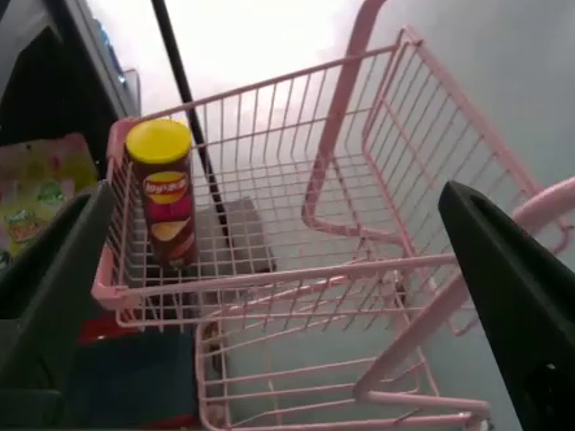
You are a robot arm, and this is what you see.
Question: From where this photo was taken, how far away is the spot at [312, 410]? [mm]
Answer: Maybe 981 mm.

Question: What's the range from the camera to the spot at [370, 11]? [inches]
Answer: 24.2 in, roughly.

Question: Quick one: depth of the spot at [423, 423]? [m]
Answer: Looks like 0.951 m.

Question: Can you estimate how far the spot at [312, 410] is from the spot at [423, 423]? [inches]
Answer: Around 9.3 in, point to point.

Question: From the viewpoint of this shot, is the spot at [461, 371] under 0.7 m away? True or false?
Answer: false

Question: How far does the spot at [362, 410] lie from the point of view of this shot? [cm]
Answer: 99.3 cm from the camera.

